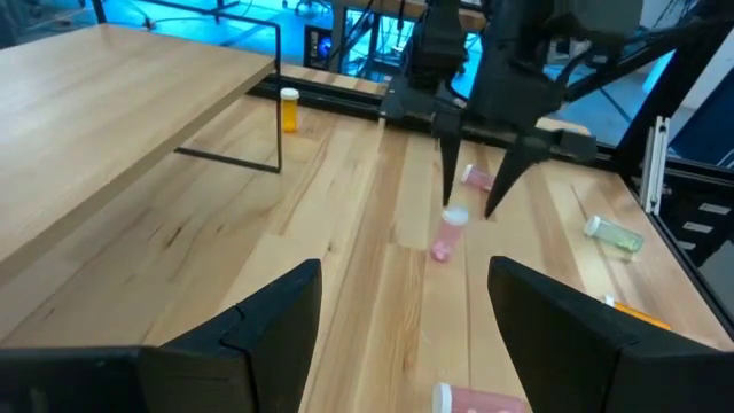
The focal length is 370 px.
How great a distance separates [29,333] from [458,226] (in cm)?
36.6

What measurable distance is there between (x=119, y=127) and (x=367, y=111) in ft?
1.463

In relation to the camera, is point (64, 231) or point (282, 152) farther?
point (282, 152)

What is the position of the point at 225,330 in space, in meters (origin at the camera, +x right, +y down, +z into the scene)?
(-0.025, 0.021, 0.064)

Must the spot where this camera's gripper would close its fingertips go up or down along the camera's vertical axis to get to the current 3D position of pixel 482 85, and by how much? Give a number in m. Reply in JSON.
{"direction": "up", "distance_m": 0.123}

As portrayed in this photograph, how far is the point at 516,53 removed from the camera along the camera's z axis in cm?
30.8

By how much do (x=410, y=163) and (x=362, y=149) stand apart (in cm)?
7.5

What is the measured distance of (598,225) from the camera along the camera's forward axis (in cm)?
46.8

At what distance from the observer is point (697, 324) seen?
38.6 centimetres

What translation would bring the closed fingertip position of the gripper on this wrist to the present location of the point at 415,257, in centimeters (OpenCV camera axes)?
(3.9, 3.2, 29.3)

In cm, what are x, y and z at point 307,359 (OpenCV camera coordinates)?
(-1.5, 3.7, 9.1)

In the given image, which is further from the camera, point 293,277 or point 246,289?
point 246,289

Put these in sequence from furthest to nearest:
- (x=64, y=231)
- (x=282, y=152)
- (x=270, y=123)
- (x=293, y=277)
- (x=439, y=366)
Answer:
(x=270, y=123) > (x=282, y=152) > (x=439, y=366) > (x=64, y=231) > (x=293, y=277)

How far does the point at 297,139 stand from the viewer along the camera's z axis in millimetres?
565

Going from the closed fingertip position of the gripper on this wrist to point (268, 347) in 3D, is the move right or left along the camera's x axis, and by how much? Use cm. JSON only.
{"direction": "left", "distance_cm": 2.8}

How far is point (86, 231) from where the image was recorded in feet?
1.193

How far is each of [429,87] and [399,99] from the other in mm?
61

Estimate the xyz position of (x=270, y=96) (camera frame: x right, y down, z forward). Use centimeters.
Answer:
(-17.9, -20.1, 65.9)

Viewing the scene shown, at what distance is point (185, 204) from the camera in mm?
415

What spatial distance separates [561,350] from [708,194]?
767 mm

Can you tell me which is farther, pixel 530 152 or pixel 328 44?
pixel 328 44

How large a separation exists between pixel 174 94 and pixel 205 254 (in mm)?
151

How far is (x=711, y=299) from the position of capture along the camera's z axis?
1.364 ft

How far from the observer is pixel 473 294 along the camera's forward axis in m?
0.373

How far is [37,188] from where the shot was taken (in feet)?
0.624

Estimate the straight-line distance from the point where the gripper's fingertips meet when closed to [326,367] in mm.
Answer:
215

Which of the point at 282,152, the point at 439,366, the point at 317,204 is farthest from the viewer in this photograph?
the point at 282,152
